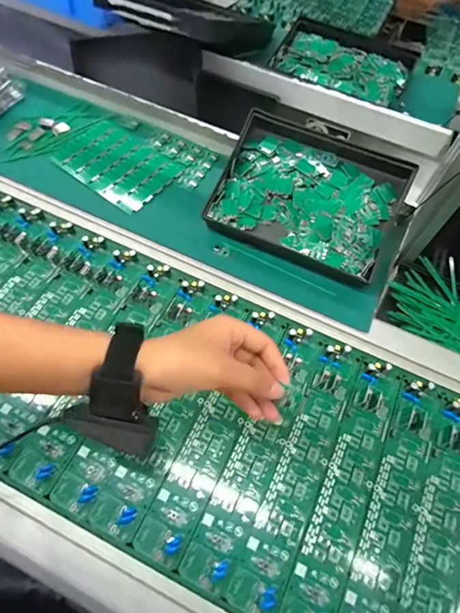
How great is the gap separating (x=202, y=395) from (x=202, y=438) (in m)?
0.046

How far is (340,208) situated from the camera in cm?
50.7

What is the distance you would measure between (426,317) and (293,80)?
0.427 meters

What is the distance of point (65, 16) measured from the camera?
0.652 meters

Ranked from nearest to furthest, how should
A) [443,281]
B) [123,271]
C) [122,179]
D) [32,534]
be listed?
1. [32,534]
2. [123,271]
3. [122,179]
4. [443,281]

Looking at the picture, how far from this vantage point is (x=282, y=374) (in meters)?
0.323

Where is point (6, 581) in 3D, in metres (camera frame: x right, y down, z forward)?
(-0.252, 0.309, 0.441)

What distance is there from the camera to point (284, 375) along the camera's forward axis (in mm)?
323

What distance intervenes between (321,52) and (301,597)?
0.810 metres

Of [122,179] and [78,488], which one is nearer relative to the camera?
[78,488]

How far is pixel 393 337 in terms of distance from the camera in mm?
469

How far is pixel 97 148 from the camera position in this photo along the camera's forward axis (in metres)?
0.587

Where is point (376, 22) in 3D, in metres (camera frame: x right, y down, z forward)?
(0.306, -0.595, 0.819)

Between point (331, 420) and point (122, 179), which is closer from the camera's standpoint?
point (331, 420)

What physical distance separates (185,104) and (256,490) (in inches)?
22.46

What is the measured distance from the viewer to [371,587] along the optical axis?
0.360m

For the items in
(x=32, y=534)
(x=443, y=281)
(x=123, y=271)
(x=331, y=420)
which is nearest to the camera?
(x=32, y=534)

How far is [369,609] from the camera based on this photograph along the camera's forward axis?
0.351 meters

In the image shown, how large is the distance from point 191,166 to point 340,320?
31.2 cm

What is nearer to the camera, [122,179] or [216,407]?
[216,407]

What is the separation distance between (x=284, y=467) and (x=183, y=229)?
31.9 cm

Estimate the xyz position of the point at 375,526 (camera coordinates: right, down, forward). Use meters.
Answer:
(0.143, 0.216, 0.384)

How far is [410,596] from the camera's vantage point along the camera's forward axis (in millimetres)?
360
